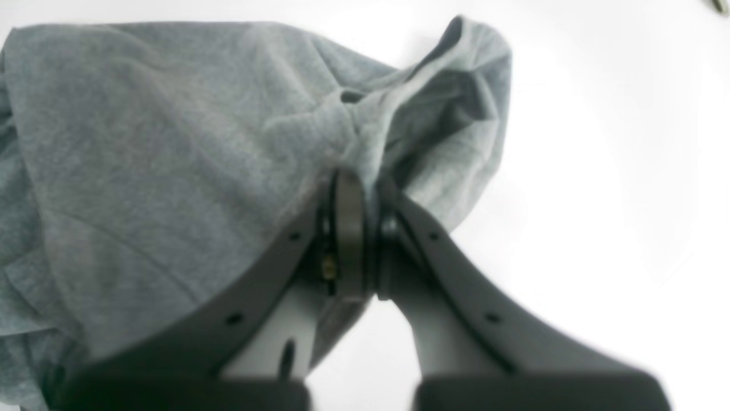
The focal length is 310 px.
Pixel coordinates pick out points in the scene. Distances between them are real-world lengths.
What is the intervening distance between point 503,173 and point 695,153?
14.8 cm

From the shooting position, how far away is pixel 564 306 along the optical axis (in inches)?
8.25

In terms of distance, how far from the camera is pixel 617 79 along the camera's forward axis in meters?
0.251

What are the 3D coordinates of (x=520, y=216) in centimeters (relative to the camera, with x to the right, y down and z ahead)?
(11.2, 0.8, 22.5)

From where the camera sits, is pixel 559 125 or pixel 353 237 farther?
pixel 559 125

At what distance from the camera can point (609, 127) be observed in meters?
0.240

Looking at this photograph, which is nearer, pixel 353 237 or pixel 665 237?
pixel 353 237

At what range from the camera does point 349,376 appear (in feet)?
0.662

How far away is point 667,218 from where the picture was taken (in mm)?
222

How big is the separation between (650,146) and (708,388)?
0.550 ft

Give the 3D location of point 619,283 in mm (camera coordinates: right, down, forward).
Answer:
(174, 53, 212)

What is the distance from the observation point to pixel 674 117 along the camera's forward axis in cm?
24.1

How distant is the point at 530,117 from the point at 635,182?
0.089m

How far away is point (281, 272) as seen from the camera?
0.232 feet

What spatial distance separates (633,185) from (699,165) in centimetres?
5.6

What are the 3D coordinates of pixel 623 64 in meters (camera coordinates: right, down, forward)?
(0.212, -0.117, 0.254)

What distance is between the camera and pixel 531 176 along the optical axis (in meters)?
0.233

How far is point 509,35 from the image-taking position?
264 millimetres

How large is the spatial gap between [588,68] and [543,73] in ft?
0.126

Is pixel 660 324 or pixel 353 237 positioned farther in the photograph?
pixel 660 324

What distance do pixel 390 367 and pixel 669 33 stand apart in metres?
0.353
